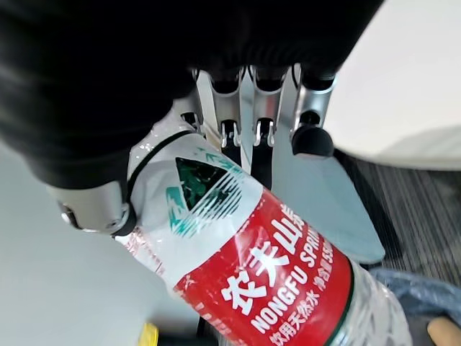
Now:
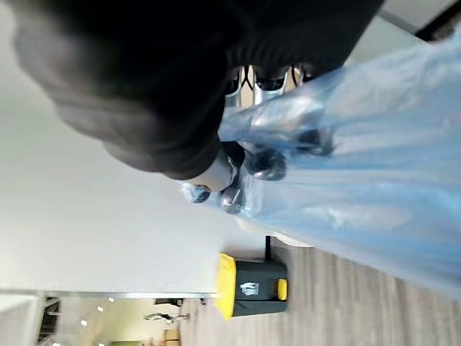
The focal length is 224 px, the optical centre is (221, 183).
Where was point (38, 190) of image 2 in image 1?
out of view
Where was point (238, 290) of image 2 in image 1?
out of view
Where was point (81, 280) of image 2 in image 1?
out of view
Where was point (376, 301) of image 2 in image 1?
out of view
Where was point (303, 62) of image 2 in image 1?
on the gripper
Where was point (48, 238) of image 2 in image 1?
out of view
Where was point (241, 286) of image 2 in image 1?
out of view
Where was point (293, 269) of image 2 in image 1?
out of view
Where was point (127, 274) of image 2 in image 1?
out of view
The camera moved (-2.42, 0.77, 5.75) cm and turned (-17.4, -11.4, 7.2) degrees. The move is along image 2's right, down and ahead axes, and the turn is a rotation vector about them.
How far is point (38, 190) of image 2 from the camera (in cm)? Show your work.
In image 1: out of view, so can't triangulate
Estimated depth ~ 139.3 cm
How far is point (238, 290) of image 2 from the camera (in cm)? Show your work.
In image 1: out of view, so can't triangulate
Estimated depth ~ 127.7 cm
